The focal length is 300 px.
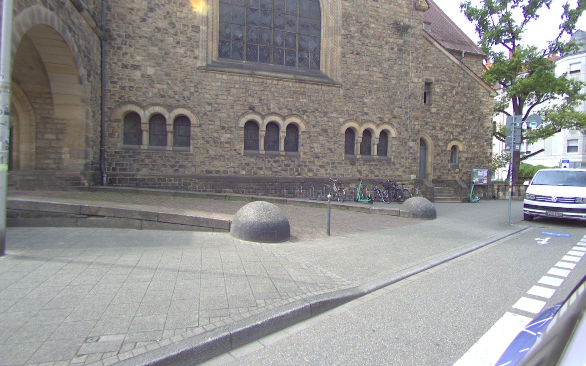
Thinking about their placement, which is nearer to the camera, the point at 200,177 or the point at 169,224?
the point at 169,224

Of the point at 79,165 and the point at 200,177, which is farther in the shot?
the point at 200,177

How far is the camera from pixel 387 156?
55.4 ft

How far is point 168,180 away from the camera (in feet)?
44.2

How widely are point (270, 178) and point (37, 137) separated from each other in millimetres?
9084

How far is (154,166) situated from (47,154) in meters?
3.75

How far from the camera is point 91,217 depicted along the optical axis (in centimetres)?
652

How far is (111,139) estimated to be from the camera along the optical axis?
1295 centimetres

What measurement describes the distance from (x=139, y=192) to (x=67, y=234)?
6068 mm

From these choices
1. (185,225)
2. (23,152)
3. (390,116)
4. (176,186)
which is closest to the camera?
(185,225)

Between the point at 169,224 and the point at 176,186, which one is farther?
the point at 176,186

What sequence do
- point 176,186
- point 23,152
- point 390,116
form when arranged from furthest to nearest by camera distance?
point 390,116, point 176,186, point 23,152

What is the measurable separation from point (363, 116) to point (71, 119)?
12981mm

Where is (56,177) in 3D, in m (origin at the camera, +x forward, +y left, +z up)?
(10.89, 8.37, 0.08)

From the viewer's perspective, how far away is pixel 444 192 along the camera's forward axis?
17.2 m

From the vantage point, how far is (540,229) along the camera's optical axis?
9.17 m

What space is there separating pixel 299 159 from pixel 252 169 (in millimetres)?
2426

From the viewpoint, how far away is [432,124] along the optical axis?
18.6 m

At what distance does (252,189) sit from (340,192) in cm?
418

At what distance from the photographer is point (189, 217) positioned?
6599 mm

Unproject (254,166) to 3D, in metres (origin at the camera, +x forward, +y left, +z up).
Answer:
(14.59, 1.66, 0.61)

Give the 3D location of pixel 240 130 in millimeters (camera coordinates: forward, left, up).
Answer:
(14440, 2341, 2236)

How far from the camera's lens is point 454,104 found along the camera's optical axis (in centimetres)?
1888
